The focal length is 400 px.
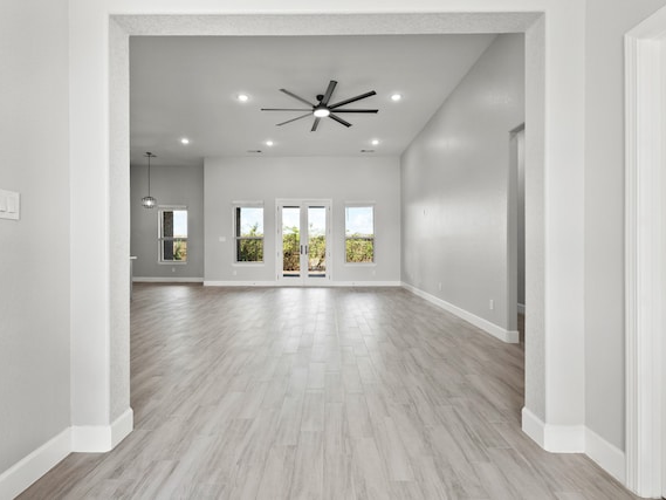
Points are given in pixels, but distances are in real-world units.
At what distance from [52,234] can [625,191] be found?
8.72 feet

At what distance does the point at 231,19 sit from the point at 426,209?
19.2 feet

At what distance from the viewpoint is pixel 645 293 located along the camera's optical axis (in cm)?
170

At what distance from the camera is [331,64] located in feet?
16.2

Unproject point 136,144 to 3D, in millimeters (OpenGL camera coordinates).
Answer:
(-4497, 2409, -9045)

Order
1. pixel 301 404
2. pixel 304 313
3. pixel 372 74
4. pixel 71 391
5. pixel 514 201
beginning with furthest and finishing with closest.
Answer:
pixel 304 313, pixel 372 74, pixel 514 201, pixel 301 404, pixel 71 391

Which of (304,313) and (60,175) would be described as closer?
(60,175)

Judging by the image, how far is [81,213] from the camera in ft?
6.69

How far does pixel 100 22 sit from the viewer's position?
2042 mm

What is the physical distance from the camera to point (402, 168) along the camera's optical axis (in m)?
10.0

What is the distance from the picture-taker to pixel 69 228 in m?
2.03

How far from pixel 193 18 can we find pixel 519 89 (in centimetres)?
318

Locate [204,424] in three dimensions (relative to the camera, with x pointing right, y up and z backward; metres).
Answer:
(-0.75, -1.02, -2.32)

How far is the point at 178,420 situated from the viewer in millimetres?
2364

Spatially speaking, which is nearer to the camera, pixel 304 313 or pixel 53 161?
pixel 53 161

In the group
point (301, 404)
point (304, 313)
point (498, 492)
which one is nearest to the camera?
point (498, 492)

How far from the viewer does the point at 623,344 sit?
1.80 meters

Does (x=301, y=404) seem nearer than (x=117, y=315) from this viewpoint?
No

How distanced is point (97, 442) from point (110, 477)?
313mm

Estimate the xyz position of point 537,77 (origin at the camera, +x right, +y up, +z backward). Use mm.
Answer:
(1103, 927, -2147)

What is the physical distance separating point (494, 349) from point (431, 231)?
3449 mm

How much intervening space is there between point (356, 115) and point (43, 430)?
628cm

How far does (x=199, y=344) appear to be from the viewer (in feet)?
13.8
